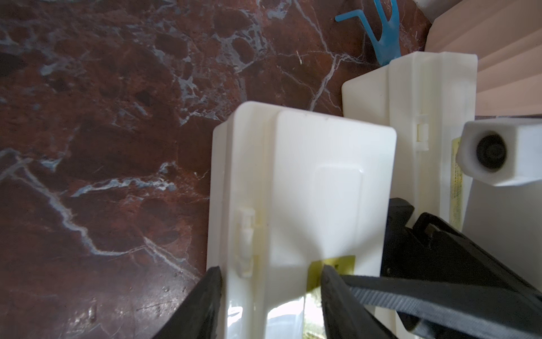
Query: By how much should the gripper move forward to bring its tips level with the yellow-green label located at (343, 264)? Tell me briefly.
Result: 0.8 centimeters forward.
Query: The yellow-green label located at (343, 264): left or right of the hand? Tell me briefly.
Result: Looks like right.
